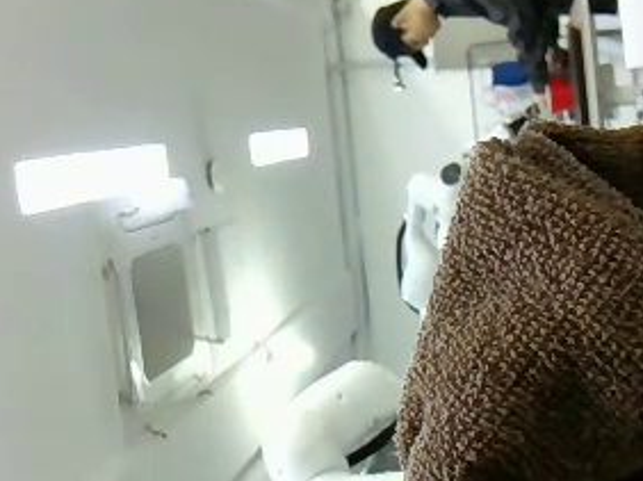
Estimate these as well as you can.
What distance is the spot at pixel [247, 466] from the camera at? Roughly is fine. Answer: 396 cm
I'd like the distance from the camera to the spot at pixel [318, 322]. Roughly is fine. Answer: 514 cm
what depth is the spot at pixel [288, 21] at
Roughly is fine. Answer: 512 cm
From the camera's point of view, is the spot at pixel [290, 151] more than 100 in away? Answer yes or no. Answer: yes
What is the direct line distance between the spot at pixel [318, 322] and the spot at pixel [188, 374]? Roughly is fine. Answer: 176 cm
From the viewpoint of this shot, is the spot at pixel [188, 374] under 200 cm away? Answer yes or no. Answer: no
